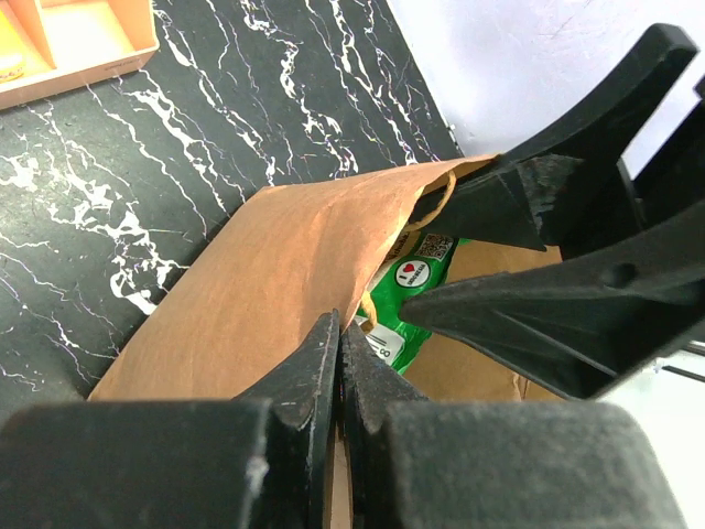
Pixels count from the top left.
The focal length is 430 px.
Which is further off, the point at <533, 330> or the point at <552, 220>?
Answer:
The point at <552, 220>.
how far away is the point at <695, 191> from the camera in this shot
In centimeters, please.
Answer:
14.4 cm.
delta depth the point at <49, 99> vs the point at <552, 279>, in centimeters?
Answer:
20.1 cm.
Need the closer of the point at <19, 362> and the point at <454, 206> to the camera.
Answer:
The point at <454, 206>.
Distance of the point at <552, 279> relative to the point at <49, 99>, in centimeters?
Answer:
38.9 cm.
